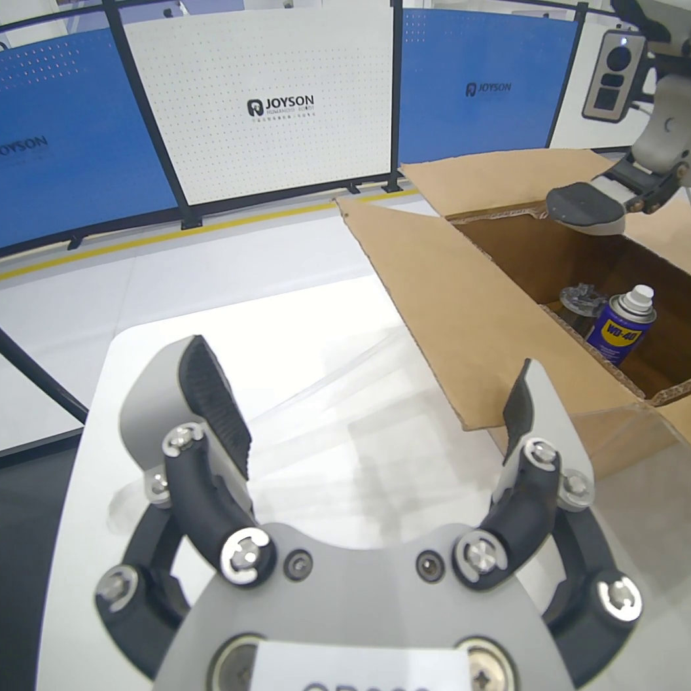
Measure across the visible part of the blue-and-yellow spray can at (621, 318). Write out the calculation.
True span ≈ 4.6 cm
Opposite edges: (605, 305), (643, 335)
Apparent span = √((643 - 605)² + (335 - 305)²) = 48 px
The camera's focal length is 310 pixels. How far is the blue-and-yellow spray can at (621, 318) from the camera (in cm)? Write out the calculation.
Distance from the camera = focal length · true span / apparent span = 310 · 4.6 / 48 = 29.7 cm
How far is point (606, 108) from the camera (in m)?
0.247
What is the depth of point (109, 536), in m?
0.263
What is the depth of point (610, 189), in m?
0.214
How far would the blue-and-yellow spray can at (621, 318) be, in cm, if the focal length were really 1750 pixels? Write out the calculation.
Distance from the camera = focal length · true span / apparent span = 1750 · 4.6 / 48 = 167.7 cm
